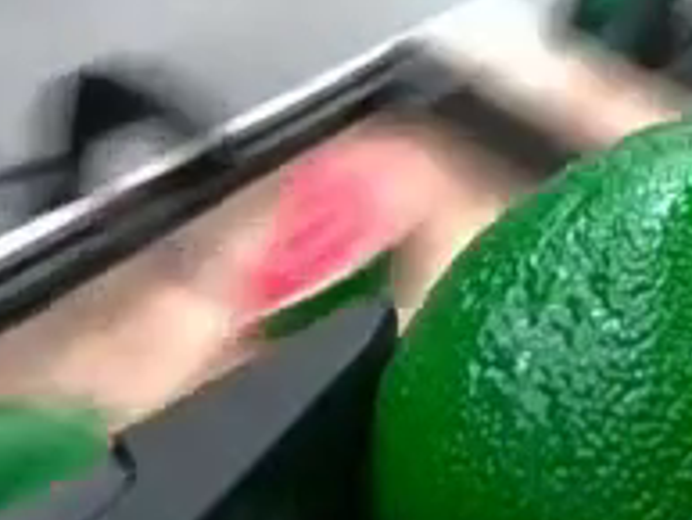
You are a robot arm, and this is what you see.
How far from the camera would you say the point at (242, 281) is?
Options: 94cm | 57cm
57cm
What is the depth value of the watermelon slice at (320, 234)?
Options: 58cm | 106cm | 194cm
58cm
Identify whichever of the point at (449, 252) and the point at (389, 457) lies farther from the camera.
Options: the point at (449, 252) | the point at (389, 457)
the point at (449, 252)
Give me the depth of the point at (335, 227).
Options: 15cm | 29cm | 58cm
58cm
